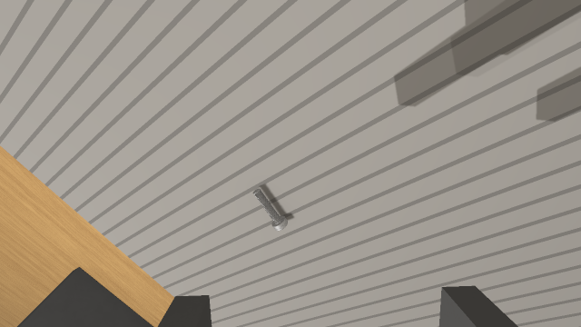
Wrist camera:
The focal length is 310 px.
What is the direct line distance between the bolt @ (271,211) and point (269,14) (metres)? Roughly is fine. 0.13 metres
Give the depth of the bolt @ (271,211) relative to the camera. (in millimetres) 221 millimetres
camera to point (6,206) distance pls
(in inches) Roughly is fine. 65 inches
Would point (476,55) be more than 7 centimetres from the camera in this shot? Yes
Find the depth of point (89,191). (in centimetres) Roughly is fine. 26 centimetres
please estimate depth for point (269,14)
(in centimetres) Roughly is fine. 16 centimetres
